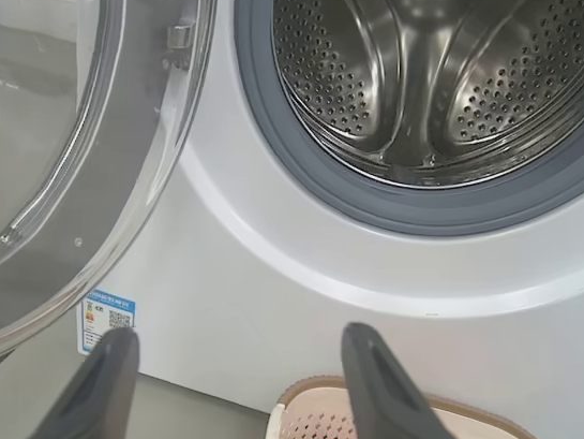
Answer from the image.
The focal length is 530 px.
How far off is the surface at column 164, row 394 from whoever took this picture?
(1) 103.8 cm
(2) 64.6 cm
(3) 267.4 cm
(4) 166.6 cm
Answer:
(2) 64.6 cm
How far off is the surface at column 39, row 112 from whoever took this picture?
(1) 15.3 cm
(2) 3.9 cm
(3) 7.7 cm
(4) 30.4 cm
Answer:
(4) 30.4 cm
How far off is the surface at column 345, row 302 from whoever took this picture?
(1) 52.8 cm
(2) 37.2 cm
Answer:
(1) 52.8 cm
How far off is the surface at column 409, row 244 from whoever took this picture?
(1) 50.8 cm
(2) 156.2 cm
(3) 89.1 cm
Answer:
(1) 50.8 cm
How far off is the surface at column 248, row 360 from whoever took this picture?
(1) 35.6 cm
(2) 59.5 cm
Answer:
(2) 59.5 cm
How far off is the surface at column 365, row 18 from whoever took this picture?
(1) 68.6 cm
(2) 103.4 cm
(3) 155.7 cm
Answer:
(1) 68.6 cm
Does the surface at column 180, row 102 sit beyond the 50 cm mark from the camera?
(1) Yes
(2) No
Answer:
(2) No
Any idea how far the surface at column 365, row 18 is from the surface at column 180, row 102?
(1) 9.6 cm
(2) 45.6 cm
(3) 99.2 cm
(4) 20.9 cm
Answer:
(2) 45.6 cm
